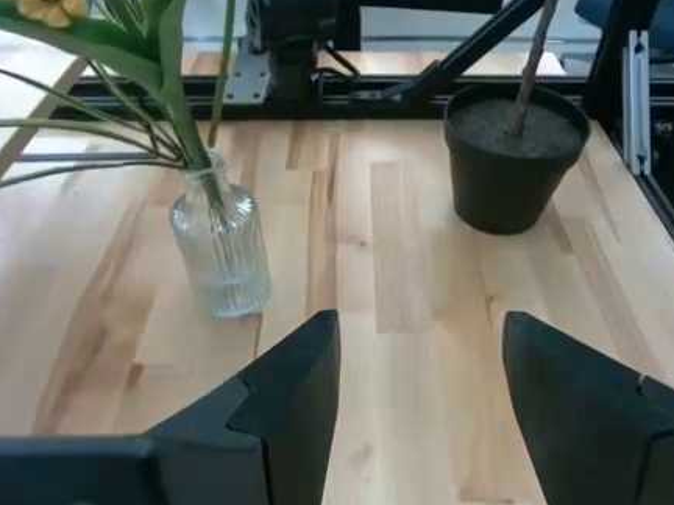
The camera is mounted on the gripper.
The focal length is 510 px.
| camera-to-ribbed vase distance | 34.3 centimeters |
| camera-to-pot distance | 39.4 centimeters |
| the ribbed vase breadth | 5.6 centimeters |
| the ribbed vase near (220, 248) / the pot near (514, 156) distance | 23.0 centimeters |
